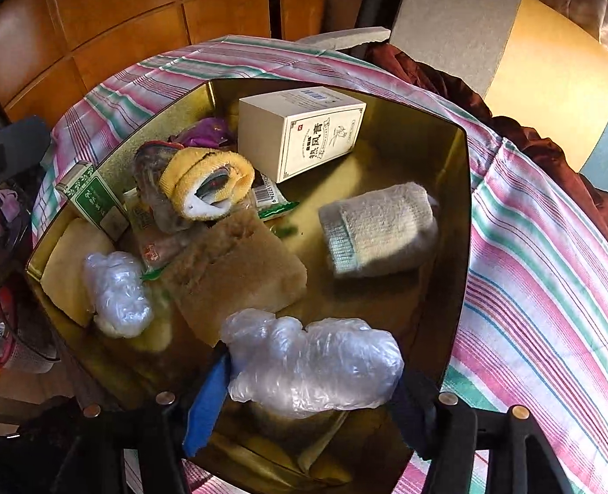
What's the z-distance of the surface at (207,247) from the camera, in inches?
5.6 inches from the camera.
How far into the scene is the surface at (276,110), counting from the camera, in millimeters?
About 156 millimeters.
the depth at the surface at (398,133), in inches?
It's about 8.8 inches away.
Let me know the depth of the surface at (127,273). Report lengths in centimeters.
The surface at (127,273) sits about 13.8 centimeters away.
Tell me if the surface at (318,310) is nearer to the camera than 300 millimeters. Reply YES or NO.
YES.
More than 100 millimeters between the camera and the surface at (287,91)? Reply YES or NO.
YES.
